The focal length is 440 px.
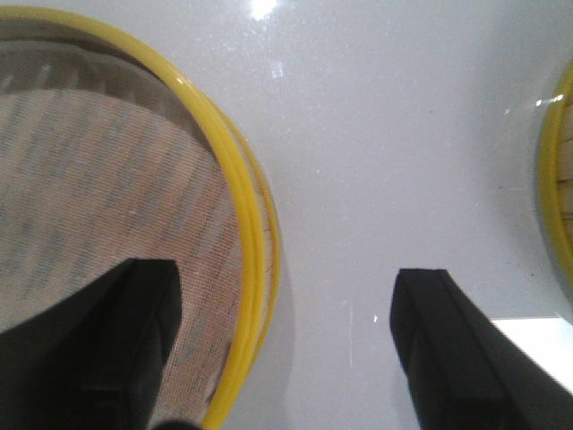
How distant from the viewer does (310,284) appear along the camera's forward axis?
0.760 feet

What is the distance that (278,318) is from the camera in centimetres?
23.1

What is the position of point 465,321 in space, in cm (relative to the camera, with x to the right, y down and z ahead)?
(3.5, 2.5, 8.8)

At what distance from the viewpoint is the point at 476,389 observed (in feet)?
0.233

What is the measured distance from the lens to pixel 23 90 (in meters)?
0.219

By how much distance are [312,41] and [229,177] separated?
10.9 cm

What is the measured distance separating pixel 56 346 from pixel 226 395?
12.2 centimetres

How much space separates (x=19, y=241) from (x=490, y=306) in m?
0.236

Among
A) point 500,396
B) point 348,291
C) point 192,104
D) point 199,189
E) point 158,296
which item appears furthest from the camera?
point 348,291

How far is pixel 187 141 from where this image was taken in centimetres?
20.9

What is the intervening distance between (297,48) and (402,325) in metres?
0.178

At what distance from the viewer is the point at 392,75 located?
9.31 inches

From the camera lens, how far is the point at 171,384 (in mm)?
206

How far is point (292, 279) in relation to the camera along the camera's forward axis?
9.15 inches

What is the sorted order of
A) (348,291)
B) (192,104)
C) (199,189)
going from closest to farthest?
(192,104)
(199,189)
(348,291)

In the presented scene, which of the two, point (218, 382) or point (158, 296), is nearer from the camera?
point (158, 296)

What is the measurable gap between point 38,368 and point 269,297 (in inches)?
6.12

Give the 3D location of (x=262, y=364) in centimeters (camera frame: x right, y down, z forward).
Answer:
(-1.3, 8.8, 23.0)

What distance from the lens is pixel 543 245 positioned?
22.5cm

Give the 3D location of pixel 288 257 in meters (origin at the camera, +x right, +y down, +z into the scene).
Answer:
(0.001, 0.033, 0.233)

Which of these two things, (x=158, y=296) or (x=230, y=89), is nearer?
(x=158, y=296)

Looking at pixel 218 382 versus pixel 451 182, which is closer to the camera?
pixel 218 382

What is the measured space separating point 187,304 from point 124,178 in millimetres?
68
